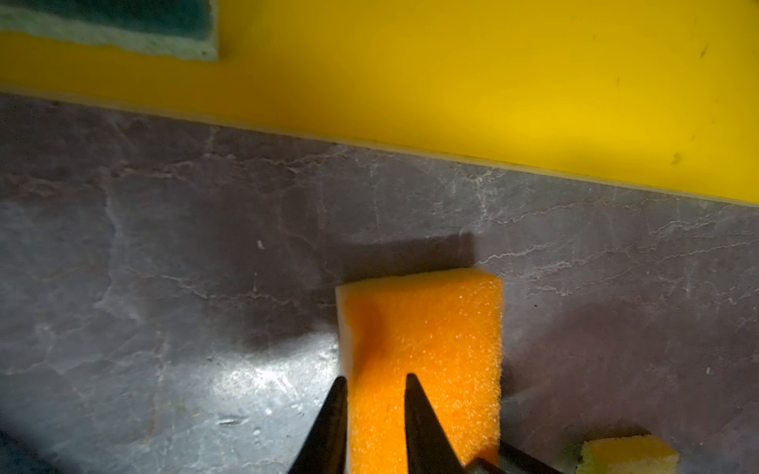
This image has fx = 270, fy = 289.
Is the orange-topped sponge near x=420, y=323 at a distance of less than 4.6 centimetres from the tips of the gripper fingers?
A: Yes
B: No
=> A
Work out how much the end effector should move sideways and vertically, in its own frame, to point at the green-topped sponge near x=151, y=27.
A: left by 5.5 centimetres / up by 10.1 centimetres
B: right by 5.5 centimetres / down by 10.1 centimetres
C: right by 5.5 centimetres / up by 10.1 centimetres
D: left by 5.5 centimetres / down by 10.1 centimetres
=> A
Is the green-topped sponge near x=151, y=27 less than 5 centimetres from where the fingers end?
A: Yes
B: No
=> B
